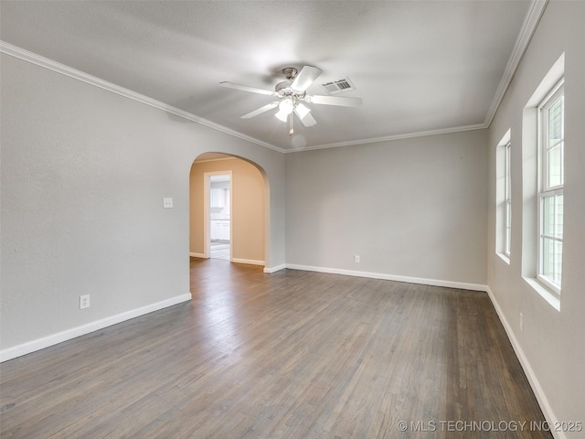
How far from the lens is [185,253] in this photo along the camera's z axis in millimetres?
3879

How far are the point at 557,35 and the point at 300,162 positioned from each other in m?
4.54

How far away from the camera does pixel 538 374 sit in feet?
6.08

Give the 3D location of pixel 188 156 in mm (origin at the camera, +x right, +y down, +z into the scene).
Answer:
(-1424, -859, 3889)

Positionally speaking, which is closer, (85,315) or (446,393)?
(446,393)

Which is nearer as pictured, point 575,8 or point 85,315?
point 575,8

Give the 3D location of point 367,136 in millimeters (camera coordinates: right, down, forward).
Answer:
(1311, -1438, 4926)

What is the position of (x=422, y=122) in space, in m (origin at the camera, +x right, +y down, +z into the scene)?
(1.91, -1.43, 4.15)

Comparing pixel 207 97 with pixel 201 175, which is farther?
pixel 201 175

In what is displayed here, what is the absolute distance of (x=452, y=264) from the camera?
4.51 meters

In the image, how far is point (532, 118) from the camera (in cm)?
223

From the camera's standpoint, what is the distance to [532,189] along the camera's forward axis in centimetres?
225

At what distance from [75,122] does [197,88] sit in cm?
121

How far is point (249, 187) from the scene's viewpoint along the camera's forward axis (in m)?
6.57

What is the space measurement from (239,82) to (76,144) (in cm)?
169

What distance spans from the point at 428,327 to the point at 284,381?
1.76 m

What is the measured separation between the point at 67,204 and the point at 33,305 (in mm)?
919

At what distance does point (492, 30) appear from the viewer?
6.67ft

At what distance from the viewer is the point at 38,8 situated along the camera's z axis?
1.87m

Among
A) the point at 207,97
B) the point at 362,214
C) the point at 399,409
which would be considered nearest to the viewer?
the point at 399,409

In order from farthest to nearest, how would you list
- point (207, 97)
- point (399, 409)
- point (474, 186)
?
1. point (474, 186)
2. point (207, 97)
3. point (399, 409)

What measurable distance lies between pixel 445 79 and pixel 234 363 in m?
3.28

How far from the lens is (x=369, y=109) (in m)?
3.65
